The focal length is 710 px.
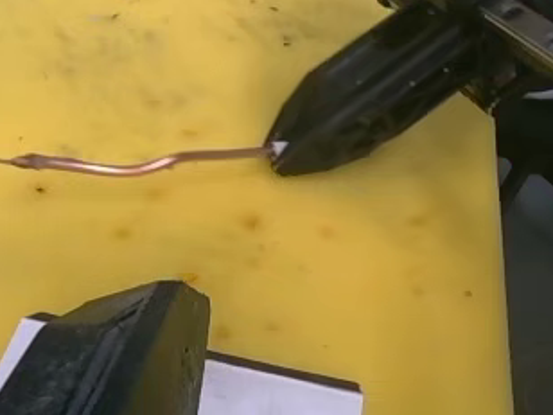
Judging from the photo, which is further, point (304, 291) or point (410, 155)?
point (410, 155)

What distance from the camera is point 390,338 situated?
0.198 metres

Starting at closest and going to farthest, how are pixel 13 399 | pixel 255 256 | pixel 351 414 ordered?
pixel 13 399 < pixel 351 414 < pixel 255 256

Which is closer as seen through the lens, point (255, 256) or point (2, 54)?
point (255, 256)

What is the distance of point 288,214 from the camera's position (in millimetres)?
228

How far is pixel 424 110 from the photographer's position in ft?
0.761

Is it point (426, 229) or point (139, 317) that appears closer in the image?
point (139, 317)

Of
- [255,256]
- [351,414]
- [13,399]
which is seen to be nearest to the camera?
[13,399]

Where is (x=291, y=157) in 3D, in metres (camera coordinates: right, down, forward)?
(0.005, -0.016, 0.232)

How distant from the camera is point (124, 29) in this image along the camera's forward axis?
0.290m

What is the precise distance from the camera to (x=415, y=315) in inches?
8.09

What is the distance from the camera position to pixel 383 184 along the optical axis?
0.803 ft

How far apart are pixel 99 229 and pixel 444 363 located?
10.6 cm

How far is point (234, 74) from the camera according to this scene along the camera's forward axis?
0.916ft

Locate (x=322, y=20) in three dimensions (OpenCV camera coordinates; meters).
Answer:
(0.021, -0.084, 0.321)

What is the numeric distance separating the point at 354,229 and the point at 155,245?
0.203 ft

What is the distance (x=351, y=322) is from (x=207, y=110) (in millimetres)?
100

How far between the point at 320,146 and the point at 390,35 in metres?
0.044

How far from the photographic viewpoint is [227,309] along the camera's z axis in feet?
0.648

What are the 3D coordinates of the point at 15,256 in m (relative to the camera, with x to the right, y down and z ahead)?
(-0.070, 0.013, 0.201)

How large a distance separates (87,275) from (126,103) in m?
0.079

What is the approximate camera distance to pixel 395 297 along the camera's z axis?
8.23 inches

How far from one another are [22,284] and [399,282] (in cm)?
10.5
